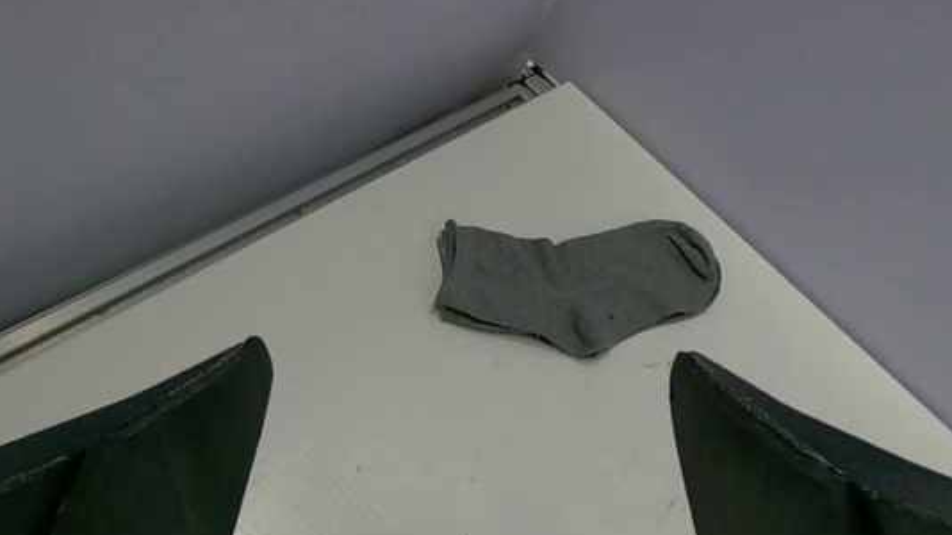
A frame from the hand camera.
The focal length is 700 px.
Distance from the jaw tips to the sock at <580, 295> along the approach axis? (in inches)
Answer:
9
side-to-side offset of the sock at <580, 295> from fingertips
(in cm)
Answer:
6 right
